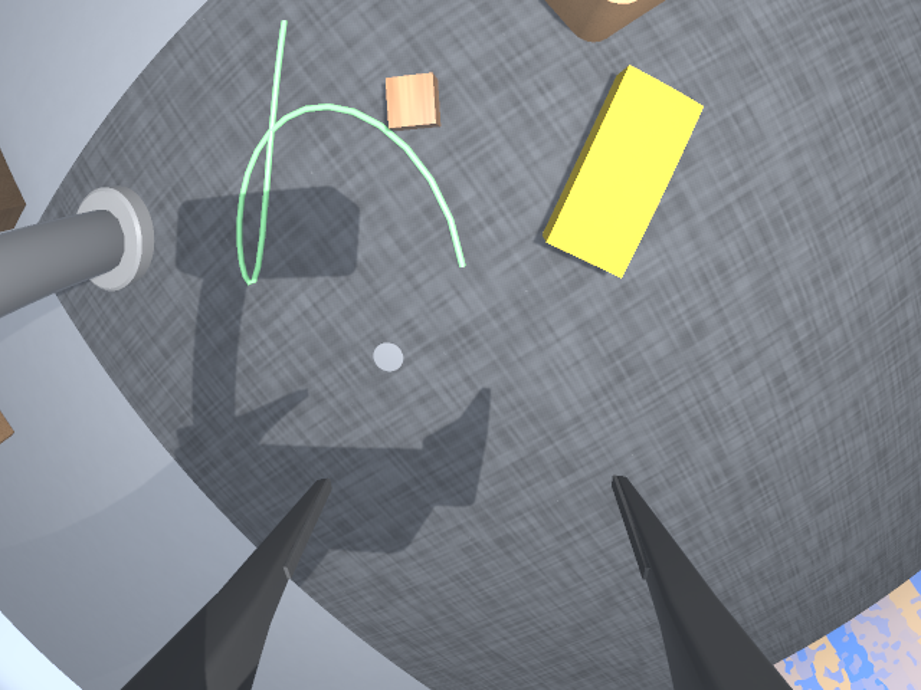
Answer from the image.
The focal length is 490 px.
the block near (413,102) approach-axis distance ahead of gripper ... 18.9 centimeters
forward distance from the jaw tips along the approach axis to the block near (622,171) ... 17.4 centimeters
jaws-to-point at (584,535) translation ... Right: 9.3 centimeters, down: 21.4 centimeters, forward: 21.3 centimeters
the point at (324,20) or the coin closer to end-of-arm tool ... The coin
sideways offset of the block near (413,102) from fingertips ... Left: 4.3 centimeters
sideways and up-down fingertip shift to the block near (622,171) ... Right: 8.6 centimeters, up: 9.7 centimeters
